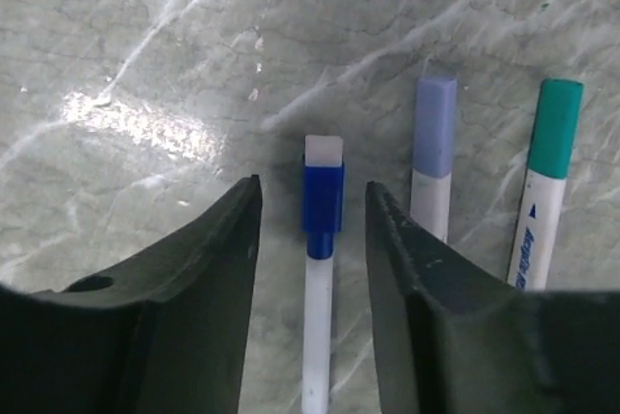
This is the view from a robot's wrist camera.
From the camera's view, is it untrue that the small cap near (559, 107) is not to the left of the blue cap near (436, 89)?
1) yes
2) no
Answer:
2
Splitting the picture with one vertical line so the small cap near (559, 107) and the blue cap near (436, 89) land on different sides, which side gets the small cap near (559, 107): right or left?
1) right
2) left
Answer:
1
